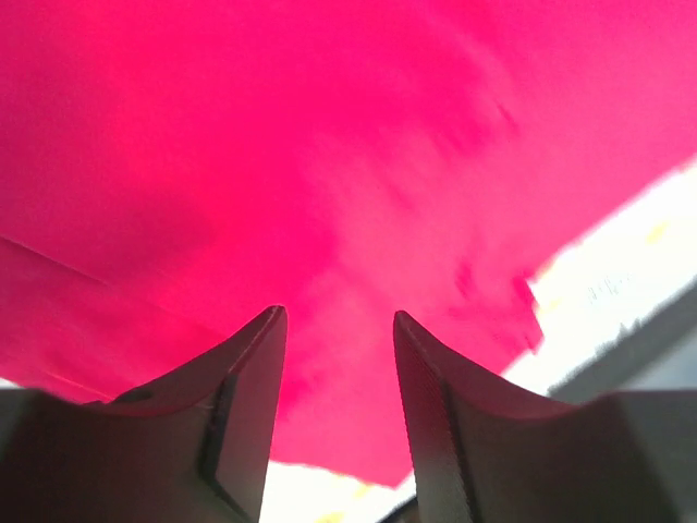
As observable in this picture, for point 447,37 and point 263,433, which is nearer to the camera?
point 263,433

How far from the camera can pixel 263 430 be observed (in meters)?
0.114

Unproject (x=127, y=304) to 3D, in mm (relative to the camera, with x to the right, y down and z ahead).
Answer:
(-90, 17, 181)

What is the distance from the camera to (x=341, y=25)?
0.519 ft

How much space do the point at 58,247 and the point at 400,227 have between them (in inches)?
5.90

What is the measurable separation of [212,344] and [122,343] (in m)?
0.040

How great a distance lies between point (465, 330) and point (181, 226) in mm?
202

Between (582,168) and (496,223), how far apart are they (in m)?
0.066

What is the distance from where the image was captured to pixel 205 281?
0.623ft

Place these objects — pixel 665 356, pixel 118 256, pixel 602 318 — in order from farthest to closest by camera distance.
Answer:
pixel 665 356, pixel 602 318, pixel 118 256

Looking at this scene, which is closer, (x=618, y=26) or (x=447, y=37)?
(x=447, y=37)

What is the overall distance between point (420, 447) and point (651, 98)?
0.883ft

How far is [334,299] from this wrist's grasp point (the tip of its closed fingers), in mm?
74

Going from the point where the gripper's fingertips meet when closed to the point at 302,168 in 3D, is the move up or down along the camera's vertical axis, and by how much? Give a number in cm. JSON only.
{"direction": "up", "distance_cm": 5.9}

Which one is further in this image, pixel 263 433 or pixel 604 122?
pixel 604 122

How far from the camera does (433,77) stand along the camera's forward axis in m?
0.184

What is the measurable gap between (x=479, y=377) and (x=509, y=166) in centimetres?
17.7

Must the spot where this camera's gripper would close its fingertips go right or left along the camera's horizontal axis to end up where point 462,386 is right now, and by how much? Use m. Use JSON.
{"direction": "right", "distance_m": 0.024}

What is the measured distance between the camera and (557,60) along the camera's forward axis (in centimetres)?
20.9

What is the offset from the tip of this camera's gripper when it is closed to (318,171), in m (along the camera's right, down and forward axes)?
(-0.008, -0.059, 0.036)

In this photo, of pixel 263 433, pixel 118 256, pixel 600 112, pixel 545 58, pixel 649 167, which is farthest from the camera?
pixel 649 167

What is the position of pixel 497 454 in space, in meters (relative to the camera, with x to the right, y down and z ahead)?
(0.019, 0.023, 0.051)

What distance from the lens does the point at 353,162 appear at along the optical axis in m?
0.190

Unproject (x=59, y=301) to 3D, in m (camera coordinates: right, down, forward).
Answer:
(-0.113, 0.014, 0.170)

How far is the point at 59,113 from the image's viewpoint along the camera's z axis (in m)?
0.136

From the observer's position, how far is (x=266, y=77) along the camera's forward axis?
6.21 inches

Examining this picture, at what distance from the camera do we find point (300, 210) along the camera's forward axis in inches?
7.55
